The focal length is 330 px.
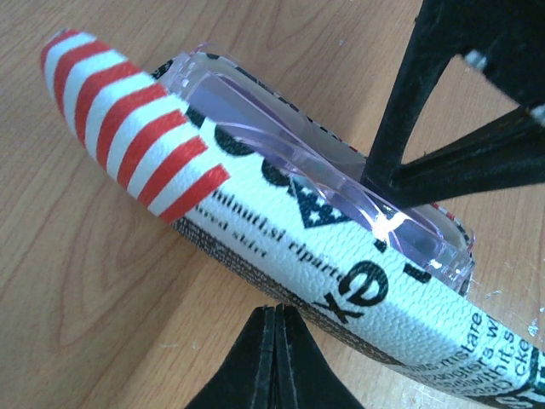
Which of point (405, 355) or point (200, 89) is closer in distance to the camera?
point (405, 355)

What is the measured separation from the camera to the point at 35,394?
117 mm

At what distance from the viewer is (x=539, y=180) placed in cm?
9.2

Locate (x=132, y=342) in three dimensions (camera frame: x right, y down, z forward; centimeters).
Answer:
(-5.3, 5.3, 12.7)

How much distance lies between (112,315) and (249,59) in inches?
5.44

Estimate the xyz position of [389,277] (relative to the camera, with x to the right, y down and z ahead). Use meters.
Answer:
(0.025, 0.015, 0.069)

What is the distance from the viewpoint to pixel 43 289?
0.126m

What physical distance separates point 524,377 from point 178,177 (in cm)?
8.5

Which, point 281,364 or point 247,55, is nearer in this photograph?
point 281,364

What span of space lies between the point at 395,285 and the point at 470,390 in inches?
1.46

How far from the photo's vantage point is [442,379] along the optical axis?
80mm

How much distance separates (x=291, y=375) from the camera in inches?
2.40

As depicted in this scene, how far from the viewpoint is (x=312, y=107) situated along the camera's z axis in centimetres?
17.4

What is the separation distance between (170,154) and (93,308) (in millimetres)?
92

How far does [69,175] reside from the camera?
140 mm

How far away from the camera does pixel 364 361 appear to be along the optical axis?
0.468 feet

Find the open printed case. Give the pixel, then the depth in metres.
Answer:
(281,247), 0.069 metres

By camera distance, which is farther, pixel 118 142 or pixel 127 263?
pixel 127 263
